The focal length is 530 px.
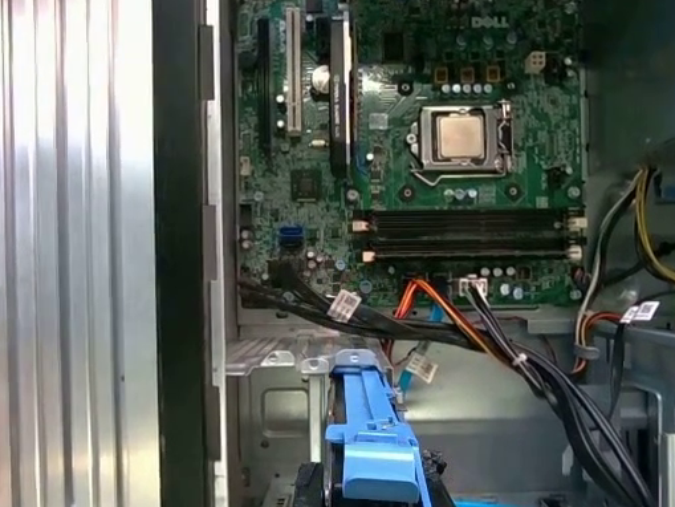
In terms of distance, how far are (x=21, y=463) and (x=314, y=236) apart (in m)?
0.28

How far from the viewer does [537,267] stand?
1.220ft

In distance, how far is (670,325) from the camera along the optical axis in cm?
36.1

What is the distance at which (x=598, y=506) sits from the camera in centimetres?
35.3

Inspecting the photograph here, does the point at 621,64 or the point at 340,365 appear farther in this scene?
the point at 621,64

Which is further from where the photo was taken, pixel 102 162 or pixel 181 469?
pixel 102 162

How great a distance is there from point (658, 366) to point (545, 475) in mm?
145

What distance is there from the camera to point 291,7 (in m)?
0.38

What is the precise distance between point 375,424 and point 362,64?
0.30m

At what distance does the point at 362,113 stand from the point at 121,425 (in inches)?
11.44

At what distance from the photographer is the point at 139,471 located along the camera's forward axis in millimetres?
383

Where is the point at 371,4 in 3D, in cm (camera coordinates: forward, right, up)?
(38.2, 2.5, 17.7)

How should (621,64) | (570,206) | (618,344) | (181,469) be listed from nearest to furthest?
(181,469), (618,344), (621,64), (570,206)

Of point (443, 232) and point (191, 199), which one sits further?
point (443, 232)

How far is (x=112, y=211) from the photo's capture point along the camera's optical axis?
1.290ft

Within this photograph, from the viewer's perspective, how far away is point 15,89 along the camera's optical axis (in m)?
0.40

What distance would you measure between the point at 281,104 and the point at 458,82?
0.13 meters

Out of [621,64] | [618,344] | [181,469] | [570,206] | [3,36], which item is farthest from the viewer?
[3,36]

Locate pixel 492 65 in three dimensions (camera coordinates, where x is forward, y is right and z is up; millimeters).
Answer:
(375, 109, 132)

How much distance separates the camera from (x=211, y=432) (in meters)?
0.22

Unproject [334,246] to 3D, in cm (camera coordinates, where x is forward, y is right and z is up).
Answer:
(37.2, -0.2, 0.5)

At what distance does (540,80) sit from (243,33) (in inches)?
8.45

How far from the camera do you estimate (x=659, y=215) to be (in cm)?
38.4
